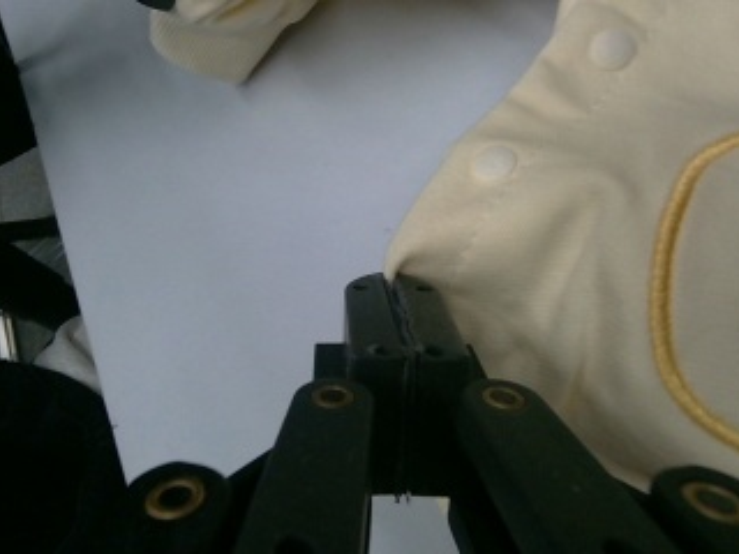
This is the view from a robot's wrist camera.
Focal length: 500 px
Tell me if the spot at pixel column 299, row 435 is farther away than the spot at pixel column 700, row 65. True or false? -> False
In this image, which is closer: the spot at pixel column 576, row 331 or the spot at pixel column 610, row 91? -> The spot at pixel column 576, row 331
From the camera's point of view, is the spot at pixel column 10, row 409 more than 10 cm away? True or false? -> True
Quick one: depth of the spot at pixel column 684, row 174 in centimetres? A rough figure will do. -> 12 cm
How far does the spot at pixel column 299, row 435 sit from the spot at pixel column 610, row 91 in centimetres? A rough figure will do. -> 13 cm
What is the distance between the camera and the spot at pixel column 539, row 206 in centimetres? A rough figure will do. -> 13 cm
